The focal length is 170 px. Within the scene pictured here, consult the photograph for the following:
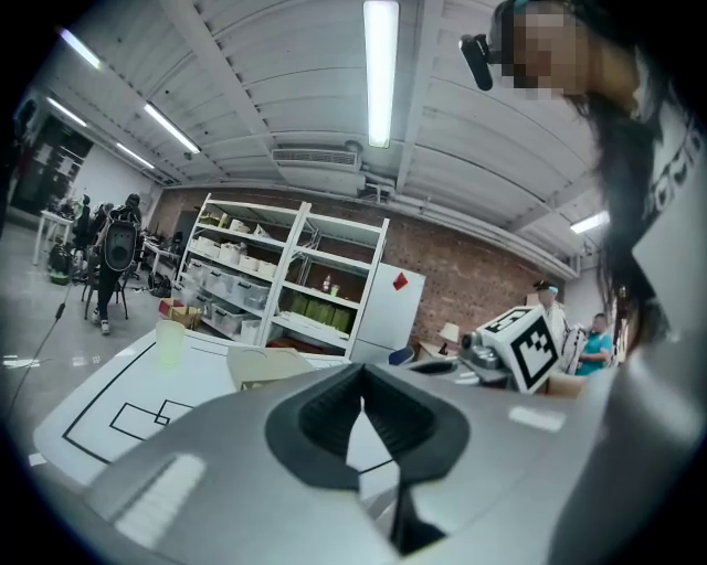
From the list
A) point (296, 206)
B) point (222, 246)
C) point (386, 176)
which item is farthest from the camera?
point (296, 206)

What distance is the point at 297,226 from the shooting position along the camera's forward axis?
6.088 feet

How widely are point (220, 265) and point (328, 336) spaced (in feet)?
6.57

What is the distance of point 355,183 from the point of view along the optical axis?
2137 mm

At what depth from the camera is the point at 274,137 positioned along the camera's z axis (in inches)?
72.74

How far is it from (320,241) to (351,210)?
71.0cm

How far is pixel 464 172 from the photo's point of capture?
1671 mm

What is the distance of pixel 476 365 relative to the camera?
14.4cm

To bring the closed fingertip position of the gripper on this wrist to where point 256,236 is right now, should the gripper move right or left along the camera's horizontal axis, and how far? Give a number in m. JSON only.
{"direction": "left", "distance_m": 1.277}

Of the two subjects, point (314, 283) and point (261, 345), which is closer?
point (261, 345)

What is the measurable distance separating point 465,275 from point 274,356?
266.9cm

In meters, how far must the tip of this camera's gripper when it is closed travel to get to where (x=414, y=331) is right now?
2.39

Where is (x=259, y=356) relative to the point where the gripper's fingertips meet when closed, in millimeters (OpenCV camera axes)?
(-303, 177, 330)

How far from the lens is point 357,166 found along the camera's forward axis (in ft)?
6.24

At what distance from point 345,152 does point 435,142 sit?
106.1 cm

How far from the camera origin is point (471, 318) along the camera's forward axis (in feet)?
7.24

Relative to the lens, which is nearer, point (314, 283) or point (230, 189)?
point (314, 283)

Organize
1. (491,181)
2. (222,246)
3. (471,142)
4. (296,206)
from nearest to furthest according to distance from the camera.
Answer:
(471,142) → (491,181) → (222,246) → (296,206)

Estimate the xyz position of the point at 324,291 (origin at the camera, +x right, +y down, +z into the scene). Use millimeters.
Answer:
(-358, 116, 1837)

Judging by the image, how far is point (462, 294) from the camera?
2259 mm

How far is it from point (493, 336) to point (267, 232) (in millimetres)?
3155

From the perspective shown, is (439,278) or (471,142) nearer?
(471,142)

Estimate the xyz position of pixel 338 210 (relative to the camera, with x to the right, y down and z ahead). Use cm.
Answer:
(-28.8, -116.2, 257.4)

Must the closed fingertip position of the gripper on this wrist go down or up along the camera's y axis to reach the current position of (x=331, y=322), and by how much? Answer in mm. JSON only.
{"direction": "down", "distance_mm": 439}

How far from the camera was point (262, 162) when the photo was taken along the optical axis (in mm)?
2482

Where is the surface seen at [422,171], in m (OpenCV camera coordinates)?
(0.896, -1.495, 1.933)

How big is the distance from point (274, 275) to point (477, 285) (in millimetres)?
2885
